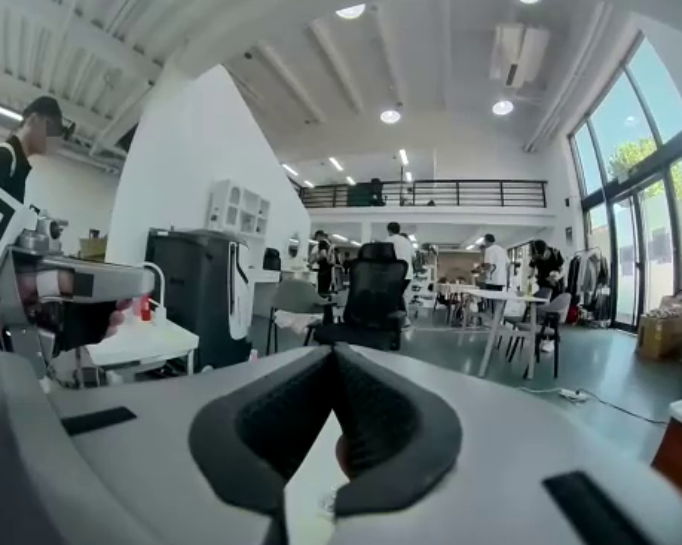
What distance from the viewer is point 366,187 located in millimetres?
6263

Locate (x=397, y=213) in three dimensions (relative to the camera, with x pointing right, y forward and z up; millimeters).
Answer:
(1553, 5854, 1592)

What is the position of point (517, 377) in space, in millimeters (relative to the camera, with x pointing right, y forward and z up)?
(1584, 1695, -1012)

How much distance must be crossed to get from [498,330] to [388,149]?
232.99 inches

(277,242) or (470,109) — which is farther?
(470,109)

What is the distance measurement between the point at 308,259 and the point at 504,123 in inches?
270.88

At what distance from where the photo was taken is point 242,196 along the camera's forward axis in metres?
2.770

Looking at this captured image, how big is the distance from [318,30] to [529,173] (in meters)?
6.444

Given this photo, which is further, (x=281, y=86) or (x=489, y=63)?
(x=281, y=86)

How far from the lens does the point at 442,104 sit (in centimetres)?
499.4

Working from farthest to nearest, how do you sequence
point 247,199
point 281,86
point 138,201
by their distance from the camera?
point 281,86
point 247,199
point 138,201

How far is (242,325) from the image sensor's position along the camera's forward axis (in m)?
1.728

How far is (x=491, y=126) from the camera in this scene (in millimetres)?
4855

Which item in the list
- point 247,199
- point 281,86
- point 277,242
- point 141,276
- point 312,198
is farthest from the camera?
point 312,198

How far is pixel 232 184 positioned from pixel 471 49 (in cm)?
558.8

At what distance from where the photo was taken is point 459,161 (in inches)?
212.86

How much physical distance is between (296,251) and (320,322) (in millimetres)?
2902

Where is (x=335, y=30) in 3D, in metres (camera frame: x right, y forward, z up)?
(-0.097, 3.209, 5.258)

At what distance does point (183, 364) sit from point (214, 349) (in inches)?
16.19

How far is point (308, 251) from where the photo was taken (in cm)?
516.3

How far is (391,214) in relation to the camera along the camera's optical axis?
590.5 cm

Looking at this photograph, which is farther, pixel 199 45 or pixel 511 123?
pixel 511 123

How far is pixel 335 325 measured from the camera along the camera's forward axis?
1.771 meters
